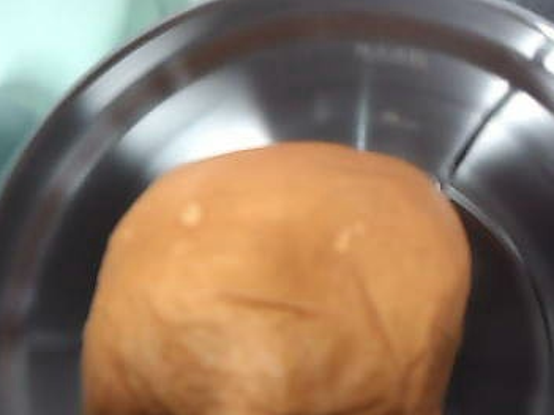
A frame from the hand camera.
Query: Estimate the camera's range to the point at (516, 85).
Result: 15.0 centimeters
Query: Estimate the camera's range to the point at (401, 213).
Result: 7.7 centimeters
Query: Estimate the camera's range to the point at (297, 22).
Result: 15.8 centimeters
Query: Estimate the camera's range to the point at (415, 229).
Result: 7.7 centimeters
